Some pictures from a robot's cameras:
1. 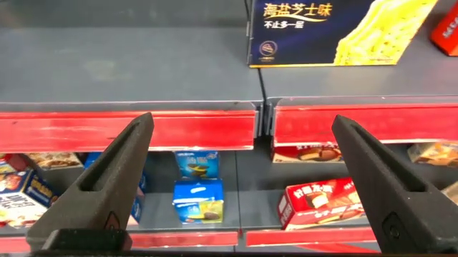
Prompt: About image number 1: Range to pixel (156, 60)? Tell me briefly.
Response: 26.6 cm from the camera.

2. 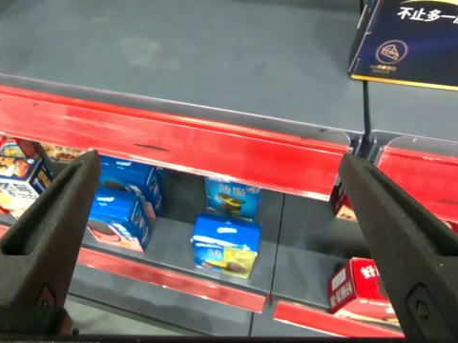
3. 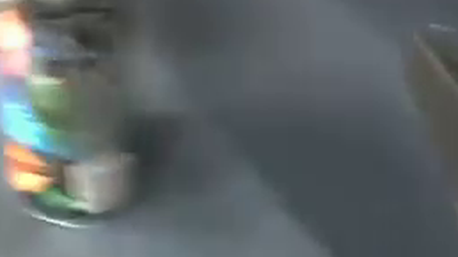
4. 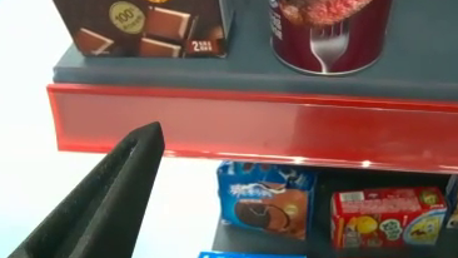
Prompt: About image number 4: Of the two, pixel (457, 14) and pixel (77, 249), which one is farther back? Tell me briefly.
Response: pixel (457, 14)

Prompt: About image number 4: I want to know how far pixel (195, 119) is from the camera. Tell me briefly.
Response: Somewhere near 23.4 cm.

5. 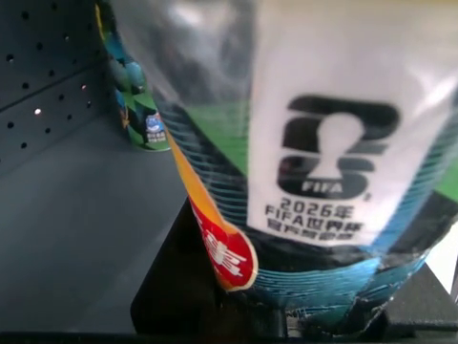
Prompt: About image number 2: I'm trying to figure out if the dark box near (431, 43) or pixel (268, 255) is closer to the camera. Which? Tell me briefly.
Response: Should be the dark box near (431, 43).

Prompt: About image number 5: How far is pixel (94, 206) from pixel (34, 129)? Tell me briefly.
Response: Around 9.7 cm.

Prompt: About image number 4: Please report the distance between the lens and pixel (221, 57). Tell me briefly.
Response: Close to 23.7 cm.

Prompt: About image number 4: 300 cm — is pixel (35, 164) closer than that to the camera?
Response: yes

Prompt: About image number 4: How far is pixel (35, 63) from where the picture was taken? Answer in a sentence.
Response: It's about 189.6 cm away.

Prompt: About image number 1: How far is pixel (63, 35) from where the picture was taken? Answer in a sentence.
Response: It's 29.5 cm away.

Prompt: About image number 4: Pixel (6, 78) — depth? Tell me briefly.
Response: 183.7 cm.

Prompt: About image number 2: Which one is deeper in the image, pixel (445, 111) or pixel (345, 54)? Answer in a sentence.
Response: Pixel (345, 54) is deeper.

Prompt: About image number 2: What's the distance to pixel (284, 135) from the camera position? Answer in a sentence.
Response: The camera is 21.0 cm from pixel (284, 135).

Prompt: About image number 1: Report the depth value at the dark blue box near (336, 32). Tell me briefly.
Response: Around 23.1 cm.

